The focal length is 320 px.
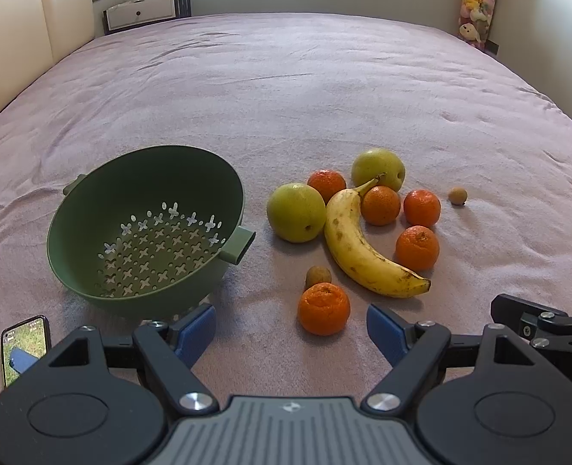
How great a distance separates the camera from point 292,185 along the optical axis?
13.20 inches

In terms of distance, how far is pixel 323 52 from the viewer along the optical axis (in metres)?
0.806

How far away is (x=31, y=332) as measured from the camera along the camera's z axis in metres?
0.245

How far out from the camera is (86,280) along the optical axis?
0.272 m

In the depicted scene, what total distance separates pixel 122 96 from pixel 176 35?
0.599 m

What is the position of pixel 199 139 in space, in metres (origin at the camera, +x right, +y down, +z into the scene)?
(-0.137, -0.147, 0.481)

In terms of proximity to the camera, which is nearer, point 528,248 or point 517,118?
point 528,248

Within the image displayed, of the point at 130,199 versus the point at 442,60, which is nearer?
the point at 130,199

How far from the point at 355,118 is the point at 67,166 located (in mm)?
508

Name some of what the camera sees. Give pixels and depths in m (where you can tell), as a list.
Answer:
- purple bedspread (289,97): 0.588 m
- phone (26,350)
- banana (358,247): 0.307 m
- cream headboard (2,33)
- white bedside cabinet (146,11): 1.436 m
- green colander (148,230): 0.351 m

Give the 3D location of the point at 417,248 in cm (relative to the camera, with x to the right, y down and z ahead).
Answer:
(13.0, 1.6, 29.8)

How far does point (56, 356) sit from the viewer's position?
0.222 ft

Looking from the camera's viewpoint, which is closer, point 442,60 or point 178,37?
point 442,60

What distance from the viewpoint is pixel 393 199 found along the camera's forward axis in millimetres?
343

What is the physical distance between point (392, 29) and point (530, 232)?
1.146 metres

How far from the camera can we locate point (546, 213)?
37.4 cm

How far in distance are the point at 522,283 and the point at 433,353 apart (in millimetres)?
321

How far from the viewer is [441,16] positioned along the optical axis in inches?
72.21
